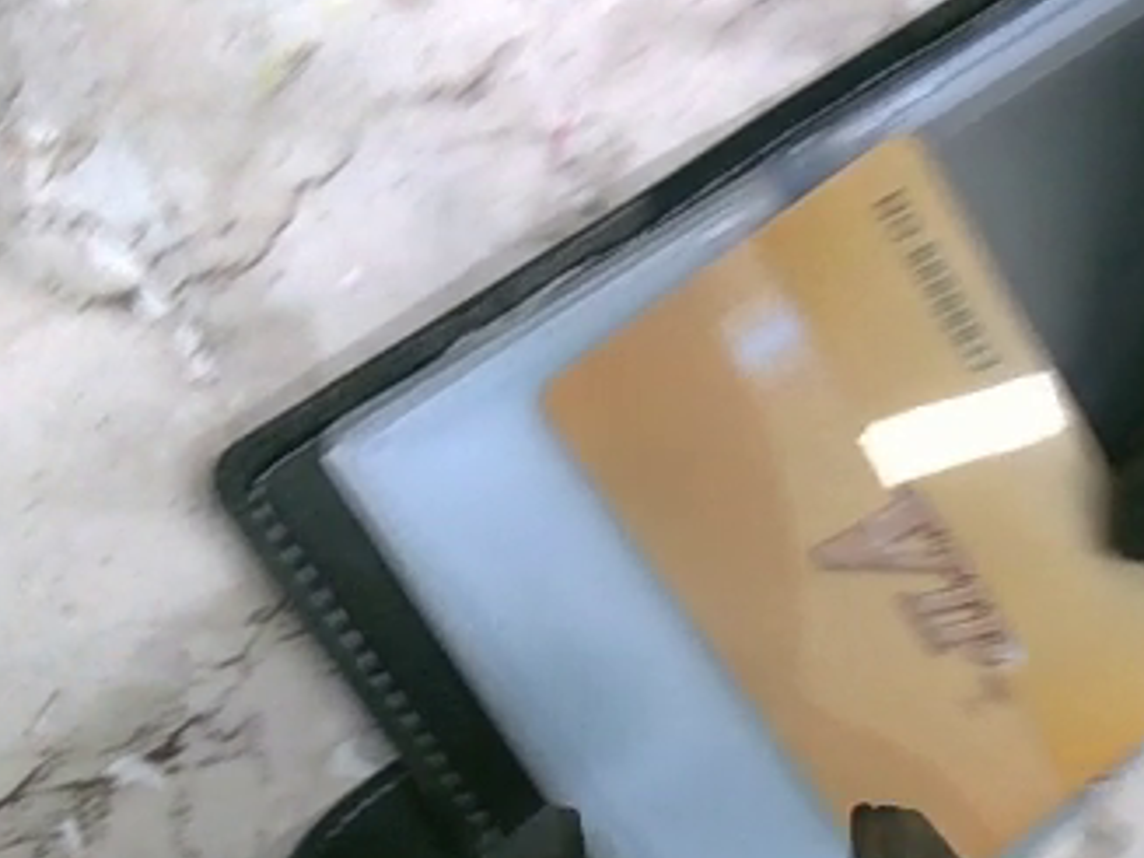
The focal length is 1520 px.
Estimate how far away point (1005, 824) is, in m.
0.204
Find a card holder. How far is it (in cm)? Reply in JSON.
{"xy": [463, 779], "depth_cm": 18.0}
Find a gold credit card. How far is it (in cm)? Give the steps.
Pixel: (823, 436)
Endpoints: (719, 263), (1086, 780)
Apparent size = sqrt((1086 - 719)^2 + (780 - 263)^2) = 634 px
Actual size ≈ 8.4 cm
Distance from the camera = focal length * actual size / apparent size = 1520 * 8.4 / 634 = 20.1 cm
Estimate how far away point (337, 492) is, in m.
0.170
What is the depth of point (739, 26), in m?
0.181
